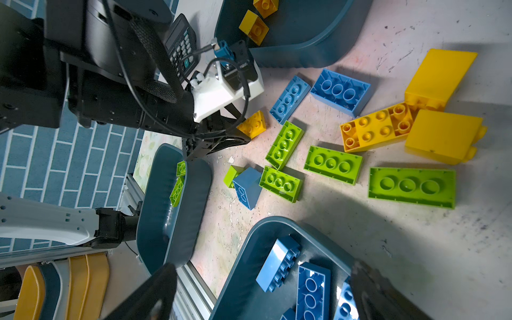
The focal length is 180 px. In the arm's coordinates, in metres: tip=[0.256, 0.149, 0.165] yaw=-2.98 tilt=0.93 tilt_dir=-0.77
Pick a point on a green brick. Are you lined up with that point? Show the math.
Green brick: at (425, 187)
Where the gripper would land if it went straight down: (320, 245)
Gap right in the image ≈ 0.083 m
Gap up in the image ≈ 0.048 m
Image right, in the arm's axes = (cos(yaw), sin(yaw)) = (cos(-2.98), sin(-2.98)) = (-0.987, -0.161)
Image up, in the arm's axes = (-sin(yaw), cos(yaw)) = (0.161, -0.987)
Move = gap right × image right + gap up × image up = 0.083 × (-0.987, -0.161) + 0.048 × (0.161, -0.987) = (-0.074, -0.061) m
Goal = tip + move = (0.256, 0.149) + (-0.074, -0.061) = (0.182, 0.088) m
Distance to move = √((-0.074)² + (-0.061)²) = 0.096 m
Lined up (within 0.02 m)? 0.096 ≥ 0.02, so no
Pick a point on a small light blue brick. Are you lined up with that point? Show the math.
Small light blue brick: at (246, 182)
Where the gripper would land if it went straight down: (320, 245)
Gap right in the image ≈ -0.119 m
Gap up in the image ≈ 0.068 m
Image right, in the arm's axes = (cos(yaw), sin(yaw)) = (cos(-2.98), sin(-2.98)) = (-0.987, -0.161)
Image up, in the arm's axes = (-sin(yaw), cos(yaw)) = (0.161, -0.987)
Move = gap right × image right + gap up × image up = -0.119 × (-0.987, -0.161) + 0.068 × (0.161, -0.987) = (0.128, -0.048) m
Goal = tip + move = (0.256, 0.149) + (0.128, -0.048) = (0.384, 0.101) m
Distance to move = √(0.128² + (-0.048)²) = 0.137 m
Lined up (within 0.02 m)? 0.137 ≥ 0.02, so no
